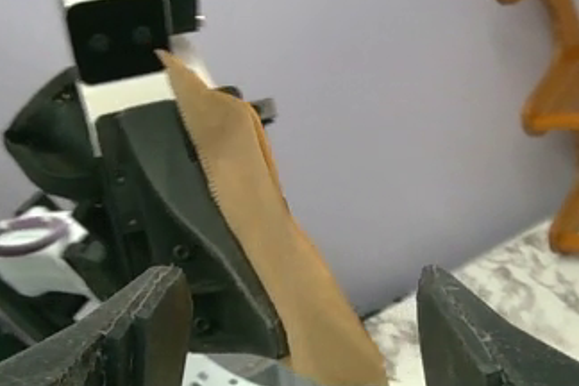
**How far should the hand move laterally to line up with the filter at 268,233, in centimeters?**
left: 1.0

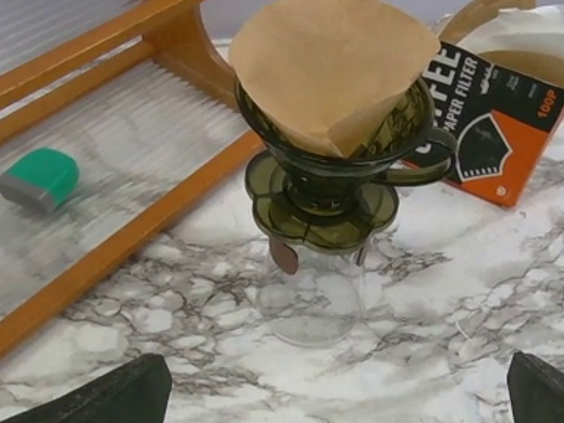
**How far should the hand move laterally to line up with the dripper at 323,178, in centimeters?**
left: 1.5

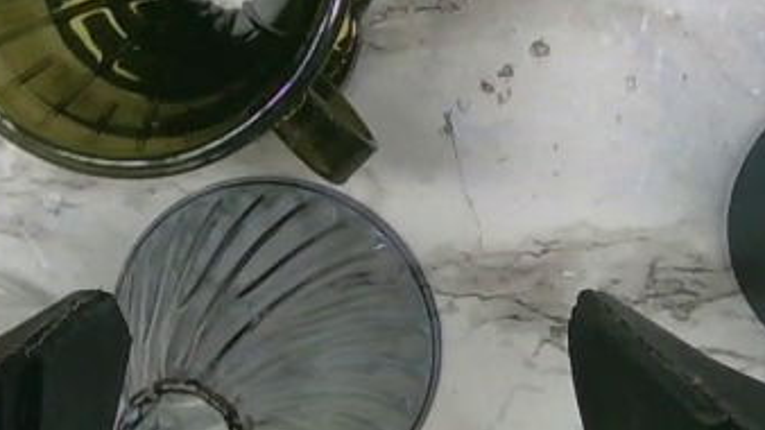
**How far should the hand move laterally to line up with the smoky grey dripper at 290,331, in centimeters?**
left: 2.1

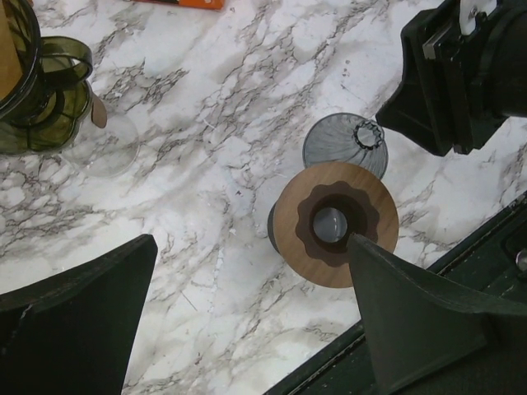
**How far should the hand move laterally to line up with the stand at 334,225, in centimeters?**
right: 6.6

